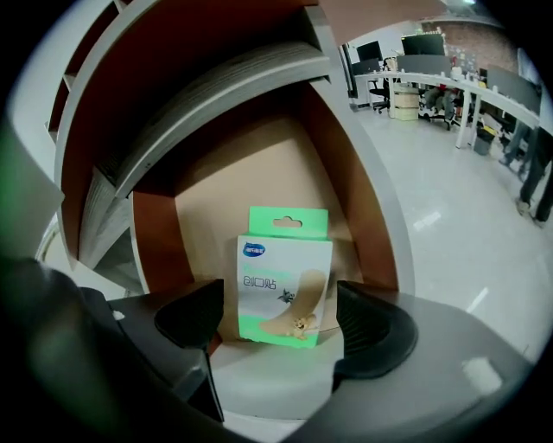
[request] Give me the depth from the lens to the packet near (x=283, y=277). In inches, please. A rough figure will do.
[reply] Roughly 3 in.
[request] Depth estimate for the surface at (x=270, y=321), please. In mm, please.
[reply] Roughly 88 mm.
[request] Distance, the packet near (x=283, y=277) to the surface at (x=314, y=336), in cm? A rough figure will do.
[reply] Roughly 6 cm.
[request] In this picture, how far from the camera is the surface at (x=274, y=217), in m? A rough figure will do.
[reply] Roughly 0.11 m.
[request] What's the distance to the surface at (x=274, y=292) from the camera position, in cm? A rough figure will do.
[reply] Roughly 9 cm.
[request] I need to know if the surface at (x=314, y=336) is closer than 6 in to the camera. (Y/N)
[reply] Y.
